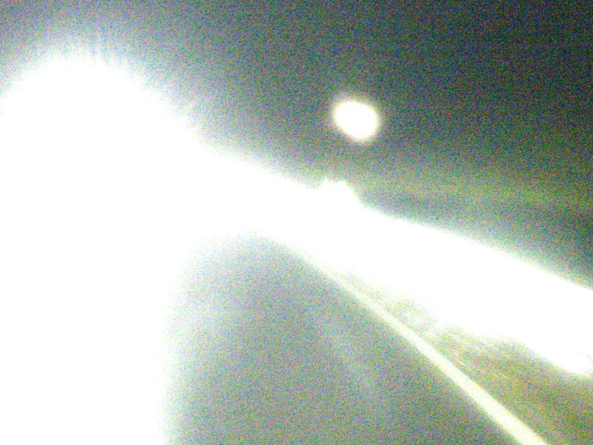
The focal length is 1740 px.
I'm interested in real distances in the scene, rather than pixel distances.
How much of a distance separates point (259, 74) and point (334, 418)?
29.4 metres

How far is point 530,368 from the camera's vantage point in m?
12.5

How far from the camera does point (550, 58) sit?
46336mm

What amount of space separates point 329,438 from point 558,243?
14.3 metres

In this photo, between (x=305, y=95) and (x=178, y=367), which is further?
(x=305, y=95)

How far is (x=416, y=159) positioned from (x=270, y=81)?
3.80m

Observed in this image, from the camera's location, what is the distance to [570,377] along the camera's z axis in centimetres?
1157

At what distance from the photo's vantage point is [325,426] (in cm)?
1039

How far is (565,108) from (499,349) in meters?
27.8

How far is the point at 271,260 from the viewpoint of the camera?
39967 millimetres

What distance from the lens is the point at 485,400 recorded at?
11.4 metres

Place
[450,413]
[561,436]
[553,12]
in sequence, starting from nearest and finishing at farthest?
[561,436], [450,413], [553,12]

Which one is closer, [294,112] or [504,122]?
[294,112]

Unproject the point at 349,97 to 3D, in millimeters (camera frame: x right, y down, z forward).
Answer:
(1213, -2849, 39894)

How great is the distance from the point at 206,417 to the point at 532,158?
26338mm

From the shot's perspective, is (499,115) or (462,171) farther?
(499,115)

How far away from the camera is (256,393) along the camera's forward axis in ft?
38.6

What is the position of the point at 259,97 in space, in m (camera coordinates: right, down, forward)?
(-0.85, -2.84, 39.78)

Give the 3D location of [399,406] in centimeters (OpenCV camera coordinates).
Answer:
(65, 115, 1098)

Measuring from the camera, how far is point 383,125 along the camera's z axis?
39809mm

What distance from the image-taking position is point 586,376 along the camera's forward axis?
11.7 m

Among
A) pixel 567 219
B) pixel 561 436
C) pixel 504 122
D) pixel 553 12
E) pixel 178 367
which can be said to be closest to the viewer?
pixel 561 436

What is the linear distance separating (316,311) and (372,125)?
4425 millimetres
